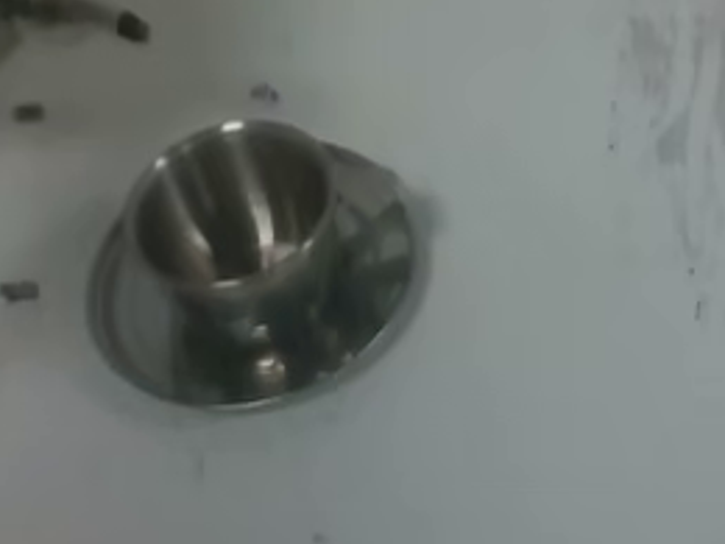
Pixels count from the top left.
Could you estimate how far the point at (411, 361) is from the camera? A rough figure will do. 45cm, roughly.
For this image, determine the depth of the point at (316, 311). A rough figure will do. The depth is 45cm.
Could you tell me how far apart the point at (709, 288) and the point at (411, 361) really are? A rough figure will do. 8cm
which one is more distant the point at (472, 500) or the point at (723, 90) Probably the point at (723, 90).
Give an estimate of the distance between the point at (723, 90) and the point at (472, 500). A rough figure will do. The distance is about 15cm.
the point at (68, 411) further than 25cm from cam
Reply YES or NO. YES
